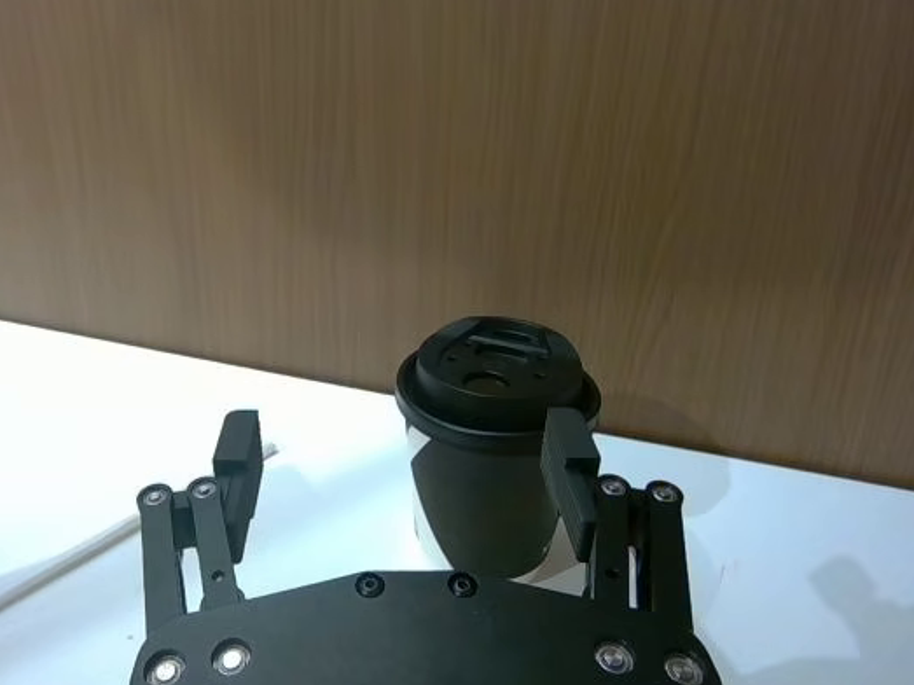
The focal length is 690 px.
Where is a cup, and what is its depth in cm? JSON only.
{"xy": [486, 451], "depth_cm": 26.8}
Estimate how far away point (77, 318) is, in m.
0.55
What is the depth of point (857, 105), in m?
0.33
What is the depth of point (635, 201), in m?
0.38
